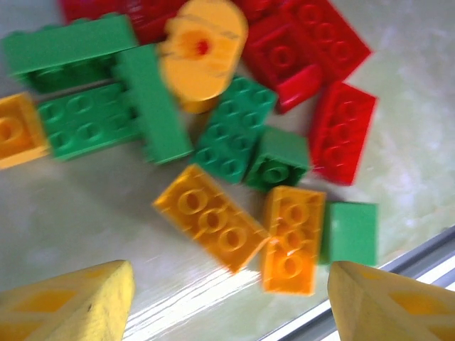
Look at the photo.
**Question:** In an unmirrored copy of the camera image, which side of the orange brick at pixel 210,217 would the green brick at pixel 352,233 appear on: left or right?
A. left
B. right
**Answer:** B

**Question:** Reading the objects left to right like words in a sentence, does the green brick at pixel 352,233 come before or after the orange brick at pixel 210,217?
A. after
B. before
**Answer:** A

